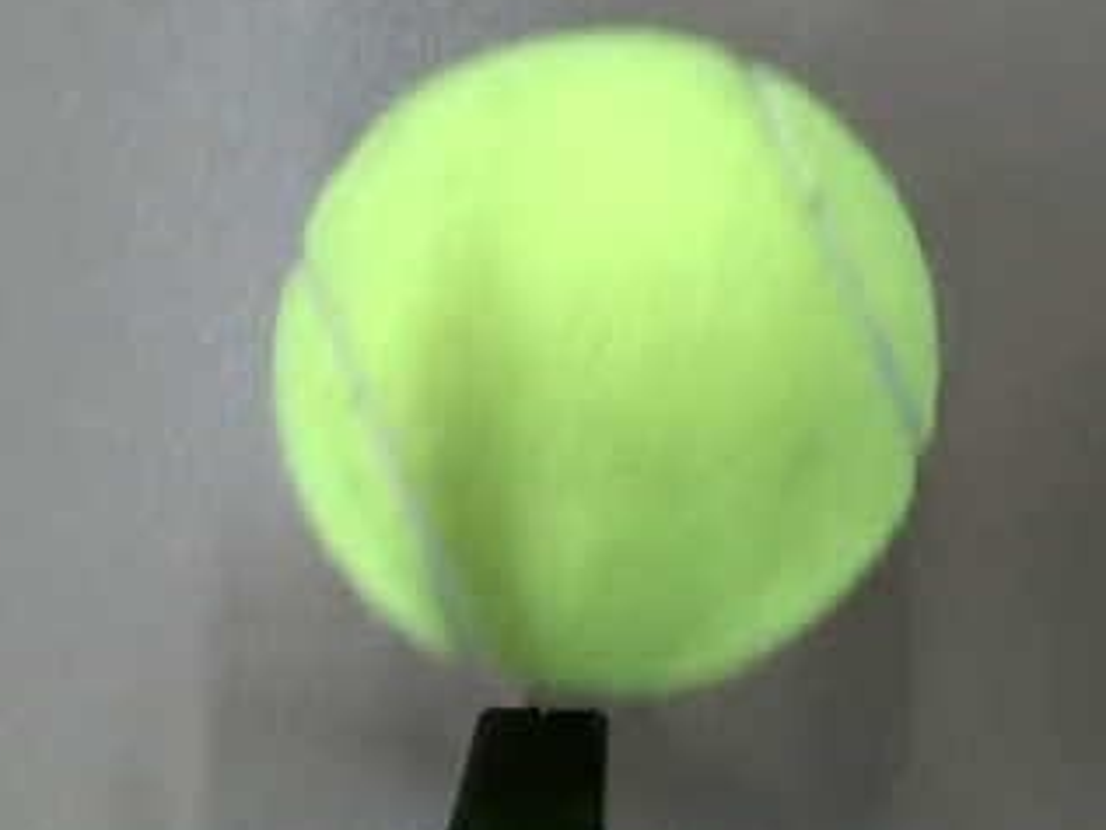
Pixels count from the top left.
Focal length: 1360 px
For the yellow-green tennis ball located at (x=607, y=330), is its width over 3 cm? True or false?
true
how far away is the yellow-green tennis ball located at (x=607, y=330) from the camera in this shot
roughly 14 cm
